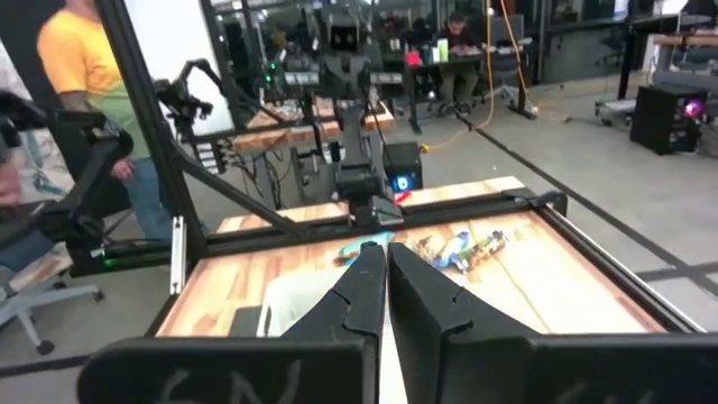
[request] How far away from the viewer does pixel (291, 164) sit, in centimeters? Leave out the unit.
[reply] 237.1
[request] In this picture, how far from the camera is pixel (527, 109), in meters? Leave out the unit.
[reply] 4.303
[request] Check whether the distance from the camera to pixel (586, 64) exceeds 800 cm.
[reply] nope
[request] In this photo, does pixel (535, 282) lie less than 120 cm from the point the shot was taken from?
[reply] yep
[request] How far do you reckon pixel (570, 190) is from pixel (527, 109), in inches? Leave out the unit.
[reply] 80.6
